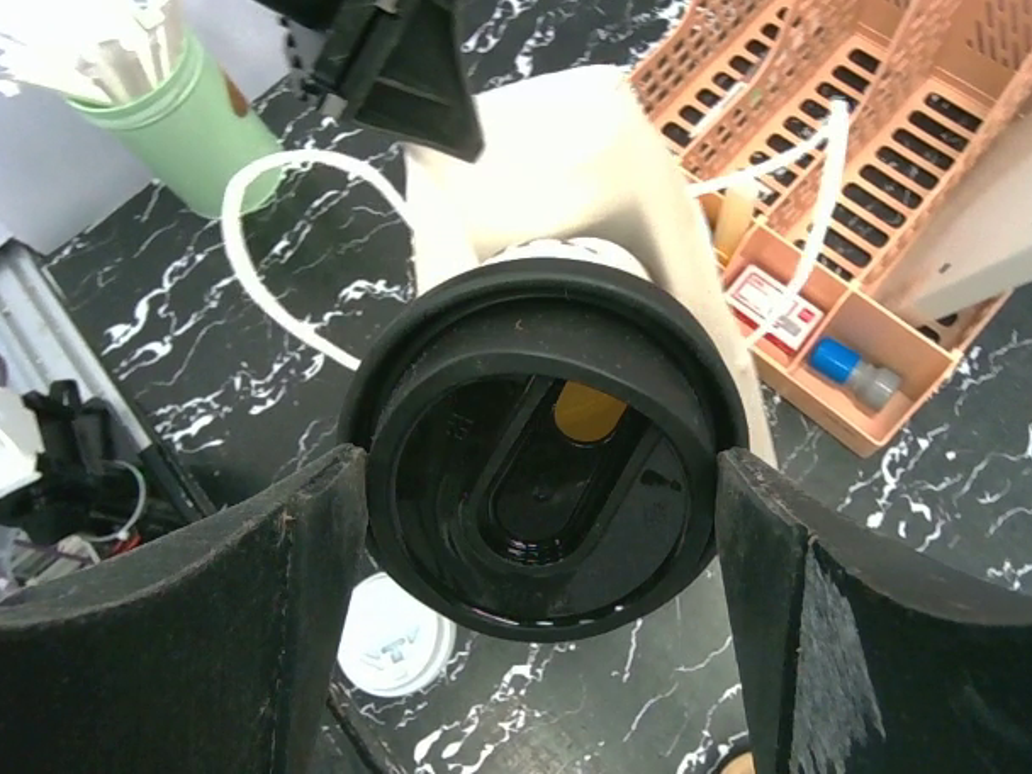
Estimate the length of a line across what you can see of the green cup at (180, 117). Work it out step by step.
Real span ≈ 9.7 cm
Edge pixels: (142, 158), (223, 73)
Apparent span = √((223 − 142)² + (158 − 73)²) = 117 px
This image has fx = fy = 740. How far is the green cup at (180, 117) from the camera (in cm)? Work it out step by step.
Depth = focal length × real span / apparent span = 740 × 9.7 / 117 = 61.4 cm
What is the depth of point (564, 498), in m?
0.15
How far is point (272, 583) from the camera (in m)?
0.10
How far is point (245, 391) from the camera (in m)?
0.63
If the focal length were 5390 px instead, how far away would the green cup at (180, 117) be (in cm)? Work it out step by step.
Depth = focal length × real span / apparent span = 5390 × 9.7 / 117 = 446.9 cm
